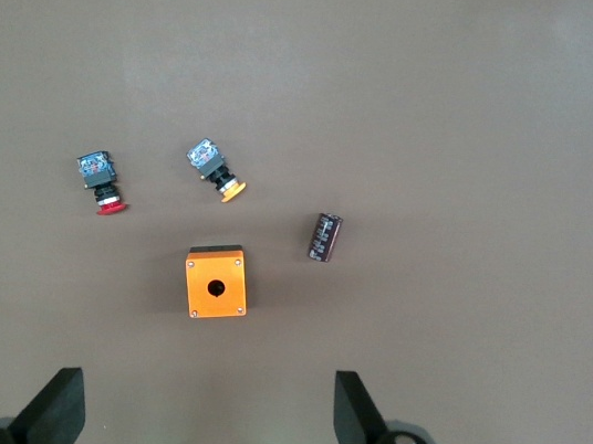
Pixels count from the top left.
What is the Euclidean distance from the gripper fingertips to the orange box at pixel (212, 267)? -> ~14.5 in.
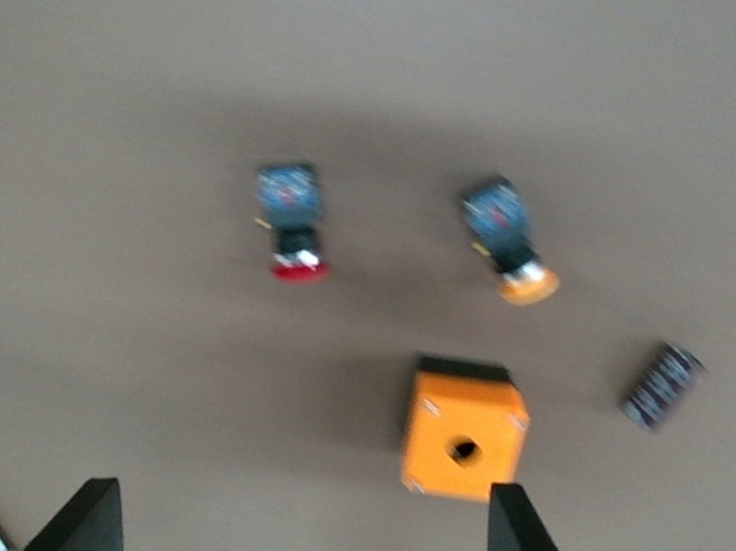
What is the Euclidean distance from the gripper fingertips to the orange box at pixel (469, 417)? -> ~11.2 in.
